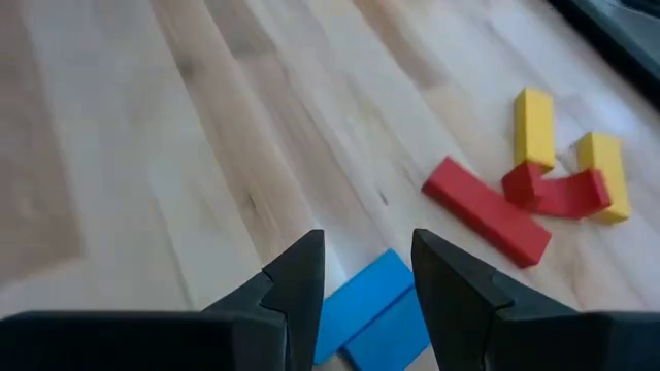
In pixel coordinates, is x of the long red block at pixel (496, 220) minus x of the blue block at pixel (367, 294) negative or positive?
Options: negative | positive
positive
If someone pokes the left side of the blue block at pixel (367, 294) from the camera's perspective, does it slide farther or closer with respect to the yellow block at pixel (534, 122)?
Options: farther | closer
closer
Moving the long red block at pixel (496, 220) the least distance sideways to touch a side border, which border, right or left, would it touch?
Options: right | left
right
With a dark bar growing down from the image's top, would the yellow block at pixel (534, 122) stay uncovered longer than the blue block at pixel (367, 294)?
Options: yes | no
no
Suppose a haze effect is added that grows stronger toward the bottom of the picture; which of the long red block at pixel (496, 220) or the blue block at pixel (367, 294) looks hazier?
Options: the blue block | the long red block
the blue block
